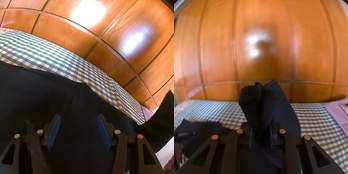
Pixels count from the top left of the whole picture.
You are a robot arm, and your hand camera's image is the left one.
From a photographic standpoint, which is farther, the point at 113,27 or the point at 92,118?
the point at 113,27

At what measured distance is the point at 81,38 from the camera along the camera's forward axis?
15.94 inches

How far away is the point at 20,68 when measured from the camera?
14.8 cm

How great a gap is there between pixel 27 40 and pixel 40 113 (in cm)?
35.8

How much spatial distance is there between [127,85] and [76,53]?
1.497ft

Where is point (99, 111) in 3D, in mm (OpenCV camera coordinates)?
(35, 66, 210)

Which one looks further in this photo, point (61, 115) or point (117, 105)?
point (117, 105)

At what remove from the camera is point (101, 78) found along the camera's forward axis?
0.406 m

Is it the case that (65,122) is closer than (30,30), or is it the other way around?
(65,122)

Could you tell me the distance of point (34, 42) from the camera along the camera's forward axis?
0.277 m

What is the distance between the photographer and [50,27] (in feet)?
1.142

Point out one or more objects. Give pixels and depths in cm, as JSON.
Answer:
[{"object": "wooden wardrobe wall", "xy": [107, 40], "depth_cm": 40.9}, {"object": "green-and-white checked bed", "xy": [48, 53], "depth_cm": 28.0}]

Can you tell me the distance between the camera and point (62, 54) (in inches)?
13.33

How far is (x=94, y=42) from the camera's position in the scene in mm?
424

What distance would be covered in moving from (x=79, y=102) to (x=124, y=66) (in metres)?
0.458

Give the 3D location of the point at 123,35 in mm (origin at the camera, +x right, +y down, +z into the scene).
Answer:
(224, -305, 376)

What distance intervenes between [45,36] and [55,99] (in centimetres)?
43.7

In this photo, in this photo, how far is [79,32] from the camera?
0.382 m
